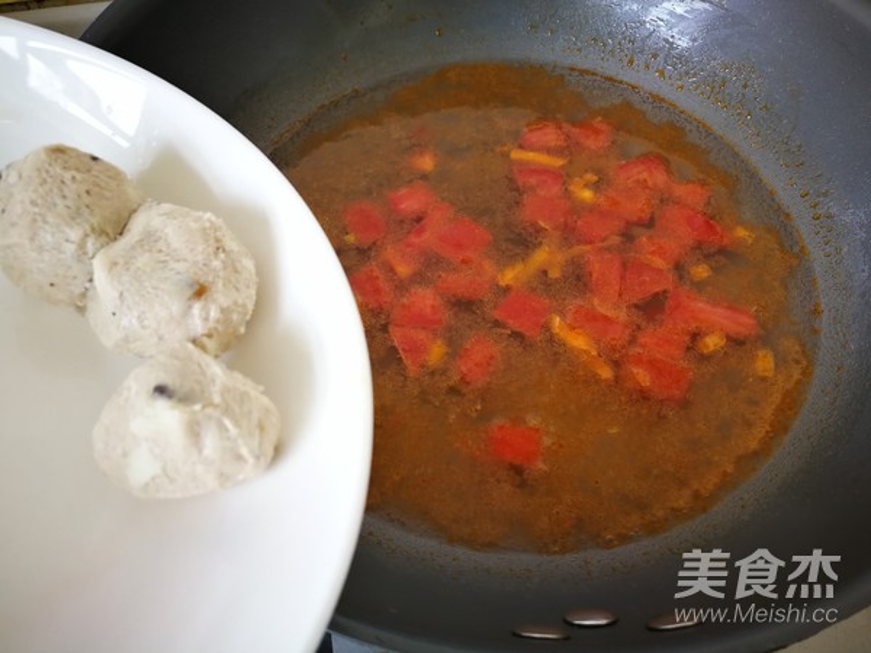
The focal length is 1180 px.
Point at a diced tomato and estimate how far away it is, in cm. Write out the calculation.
Location: (709, 315)
Edges: (665, 304), (758, 328)
Size in the image = √((758 - 665)² + (328 - 304)²) = 96 px
True size ≈ 3.0 cm
Depth = focal length × true size / size in the image = 1180 × 3.0 / 96 = 36.9 cm
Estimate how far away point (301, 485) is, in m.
0.25
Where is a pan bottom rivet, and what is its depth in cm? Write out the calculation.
Location: (542, 633)
Edges: (511, 631), (569, 633)
Size in the image = √((569 - 511)² + (633 - 631)²) = 58 px
True size ≈ 1.5 cm
Depth = focal length × true size / size in the image = 1180 × 1.5 / 58 = 30.5 cm
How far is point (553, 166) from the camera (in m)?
0.40
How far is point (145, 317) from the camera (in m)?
0.26
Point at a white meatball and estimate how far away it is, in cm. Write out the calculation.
Location: (185, 427)
Edges: (93, 440), (277, 414)
Size in the image = √((277 - 93)² + (440 - 414)²) = 186 px
True size ≈ 4.0 cm
Depth = focal length × true size / size in the image = 1180 × 4.0 / 186 = 25.4 cm
